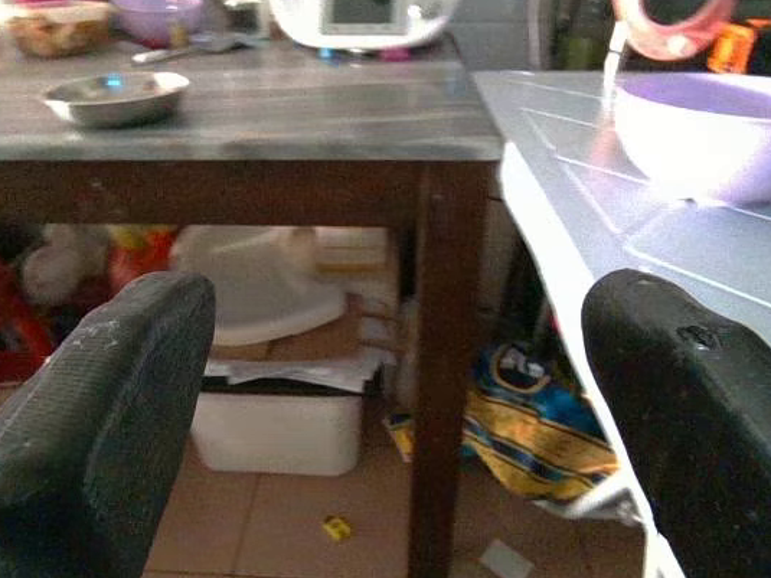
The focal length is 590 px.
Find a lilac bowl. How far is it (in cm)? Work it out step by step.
Position in the image: (149, 13)
Opposite edges: (118, 20), (201, 20)
Size in pixels = 201 − 118 = 83 px
Physical size ≈ 12.8 cm
Depth = focal length × physical size / size in pixels = 590 × 12.8 / 83 = 91.0 cm
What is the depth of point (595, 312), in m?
0.10
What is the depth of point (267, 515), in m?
1.00
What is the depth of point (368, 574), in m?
0.91
